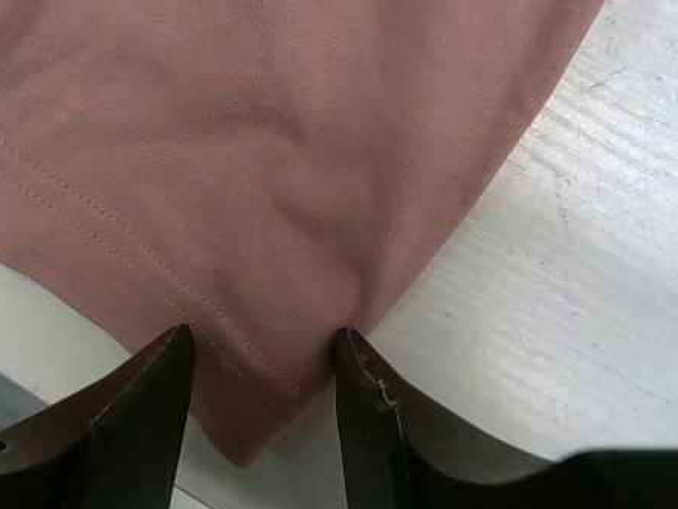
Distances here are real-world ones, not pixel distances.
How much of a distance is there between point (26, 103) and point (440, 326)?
115mm

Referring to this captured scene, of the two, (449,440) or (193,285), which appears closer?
(449,440)

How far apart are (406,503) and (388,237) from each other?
0.254ft

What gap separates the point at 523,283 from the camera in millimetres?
144

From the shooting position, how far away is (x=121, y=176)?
0.145 m

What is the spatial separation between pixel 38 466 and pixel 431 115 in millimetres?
106

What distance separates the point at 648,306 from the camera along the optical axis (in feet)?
0.463

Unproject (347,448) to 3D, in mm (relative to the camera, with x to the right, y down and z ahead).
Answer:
(2, 41, 127)

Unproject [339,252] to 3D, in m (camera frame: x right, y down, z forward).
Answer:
(0.000, 0.000, 0.144)

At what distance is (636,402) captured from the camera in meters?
0.144

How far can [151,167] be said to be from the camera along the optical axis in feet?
0.472

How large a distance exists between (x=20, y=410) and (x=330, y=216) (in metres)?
0.110

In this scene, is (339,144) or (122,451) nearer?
(122,451)

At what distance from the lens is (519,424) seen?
0.148 m

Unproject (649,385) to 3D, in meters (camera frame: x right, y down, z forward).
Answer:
(0.072, 0.031, 0.143)

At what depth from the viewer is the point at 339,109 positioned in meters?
0.137

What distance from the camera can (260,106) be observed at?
138mm

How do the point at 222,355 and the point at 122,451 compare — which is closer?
the point at 122,451

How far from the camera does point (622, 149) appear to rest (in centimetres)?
13.7

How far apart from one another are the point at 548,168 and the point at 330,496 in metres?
0.099

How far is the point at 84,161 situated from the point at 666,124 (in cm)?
13.4
